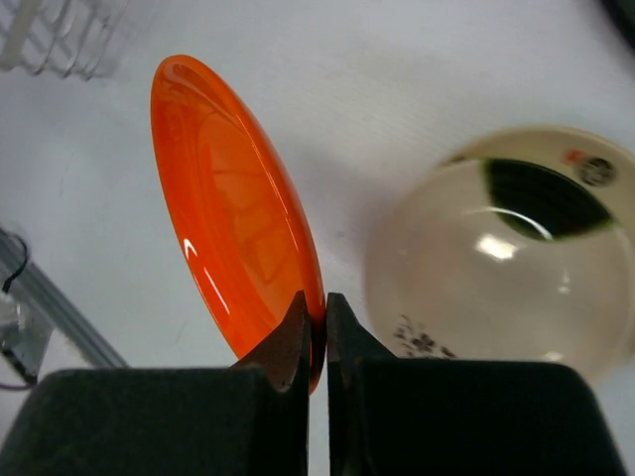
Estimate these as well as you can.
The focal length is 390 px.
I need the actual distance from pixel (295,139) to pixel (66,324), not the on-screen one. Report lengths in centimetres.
39.6 cm
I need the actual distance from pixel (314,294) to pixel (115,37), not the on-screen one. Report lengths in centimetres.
46.3 cm
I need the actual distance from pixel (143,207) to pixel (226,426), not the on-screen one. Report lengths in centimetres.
44.1 cm
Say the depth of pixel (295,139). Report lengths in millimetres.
336 mm
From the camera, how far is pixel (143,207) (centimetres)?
42.7 cm
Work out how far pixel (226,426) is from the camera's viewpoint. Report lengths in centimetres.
3.2 cm
